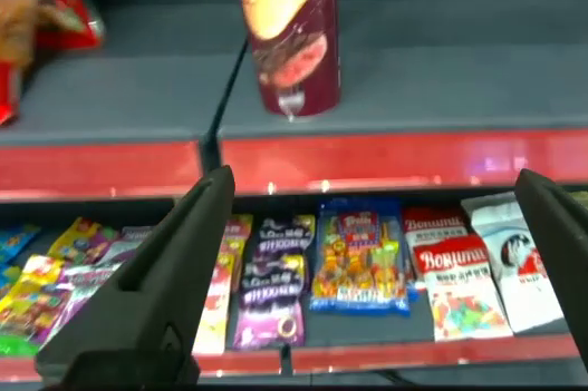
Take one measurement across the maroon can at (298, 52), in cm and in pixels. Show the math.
True span ≈ 5.9 cm
Opposite edges: (252, 55), (337, 51)
Apparent span = √((337 − 252)² + (55 − 51)²) = 85 px
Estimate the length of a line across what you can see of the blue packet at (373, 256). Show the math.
True span ≈ 15.3 cm
Opposite edges: (317, 256), (404, 256)
Apparent span = 404 − 317 = 87 px
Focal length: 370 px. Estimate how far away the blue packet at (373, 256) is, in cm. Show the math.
Depth = focal length × true span / apparent span = 370 × 15.3 / 87 = 65.1 cm
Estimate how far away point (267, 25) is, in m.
0.234
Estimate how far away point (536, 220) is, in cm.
11.5
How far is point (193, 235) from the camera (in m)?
0.092
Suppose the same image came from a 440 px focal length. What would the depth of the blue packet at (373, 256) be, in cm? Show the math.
Depth = focal length × true span / apparent span = 440 × 15.3 / 87 = 77.4 cm
